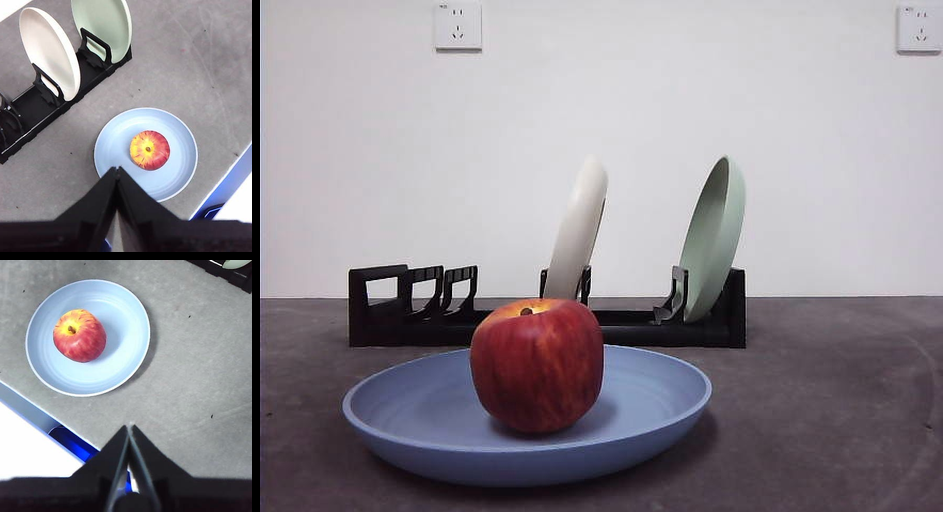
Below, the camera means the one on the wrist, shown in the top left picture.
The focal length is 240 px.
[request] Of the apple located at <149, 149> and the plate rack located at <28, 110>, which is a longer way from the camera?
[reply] The plate rack.
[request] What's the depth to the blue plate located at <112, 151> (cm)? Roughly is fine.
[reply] About 49cm.
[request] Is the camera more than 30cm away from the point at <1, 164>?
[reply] Yes.
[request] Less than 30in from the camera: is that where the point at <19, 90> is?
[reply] Yes.
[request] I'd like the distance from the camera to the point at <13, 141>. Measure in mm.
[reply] About 509mm.
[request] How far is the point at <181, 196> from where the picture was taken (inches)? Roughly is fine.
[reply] About 17in.
